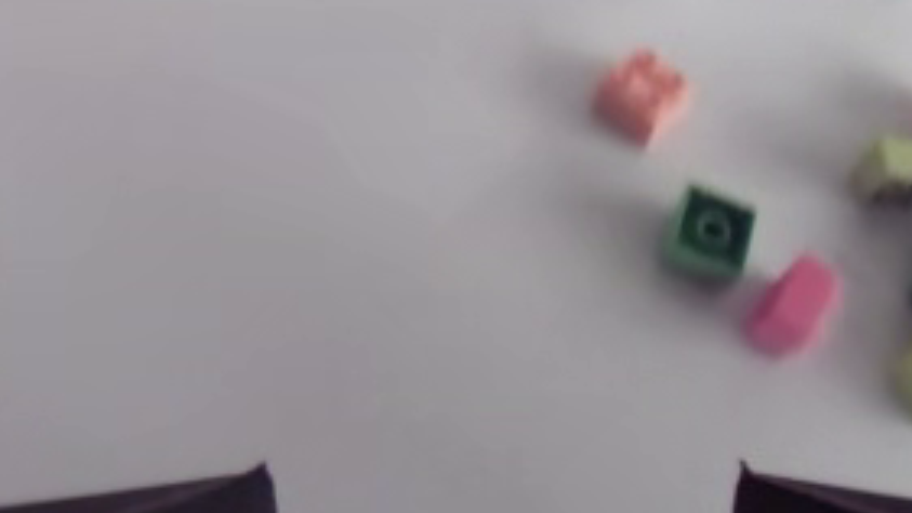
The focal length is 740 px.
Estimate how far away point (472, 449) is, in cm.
27.2
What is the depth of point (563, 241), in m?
0.30
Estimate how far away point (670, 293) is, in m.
0.30
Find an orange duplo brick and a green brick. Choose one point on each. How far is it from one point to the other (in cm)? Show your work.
Orange duplo brick: at (644, 92), depth ≈ 30.7 cm
Green brick: at (709, 235), depth ≈ 29.2 cm
Gap in the image plane ≈ 6.8 cm
Depth gap = 30.7 − 29.2 = 1.5 cm
Distance = √(gap in the image plane² + depth gap²) = √(6.8² + 1.5²) = 7.0 cm
